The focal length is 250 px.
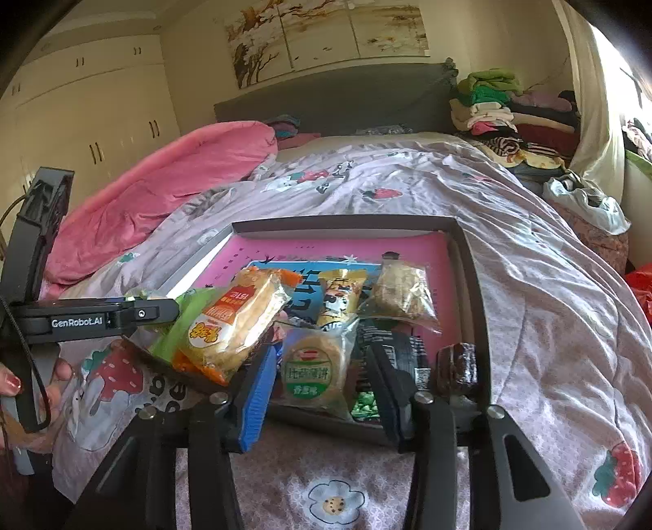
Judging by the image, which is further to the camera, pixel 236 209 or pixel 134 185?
pixel 134 185

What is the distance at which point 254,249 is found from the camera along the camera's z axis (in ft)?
1.04

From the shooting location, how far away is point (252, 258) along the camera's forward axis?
0.995 ft

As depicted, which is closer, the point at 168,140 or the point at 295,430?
the point at 295,430

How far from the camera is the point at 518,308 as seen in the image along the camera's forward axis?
163 mm

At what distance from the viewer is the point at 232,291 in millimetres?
172

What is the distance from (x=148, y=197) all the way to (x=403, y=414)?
0.79m

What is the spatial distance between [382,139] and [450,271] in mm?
1315

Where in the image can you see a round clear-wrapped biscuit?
[313,367]

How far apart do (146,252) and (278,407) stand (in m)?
0.45

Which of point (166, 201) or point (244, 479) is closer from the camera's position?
point (244, 479)

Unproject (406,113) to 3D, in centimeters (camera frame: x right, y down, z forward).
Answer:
(63.5, -130.9, 149.8)

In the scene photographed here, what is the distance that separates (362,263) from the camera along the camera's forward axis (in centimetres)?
25.2

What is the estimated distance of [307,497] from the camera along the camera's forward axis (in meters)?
0.10

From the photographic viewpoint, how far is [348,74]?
1.46m

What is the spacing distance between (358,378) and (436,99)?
2.07m

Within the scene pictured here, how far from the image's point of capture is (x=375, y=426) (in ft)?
0.32

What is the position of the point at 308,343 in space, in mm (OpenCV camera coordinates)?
(-7, 29, 121)
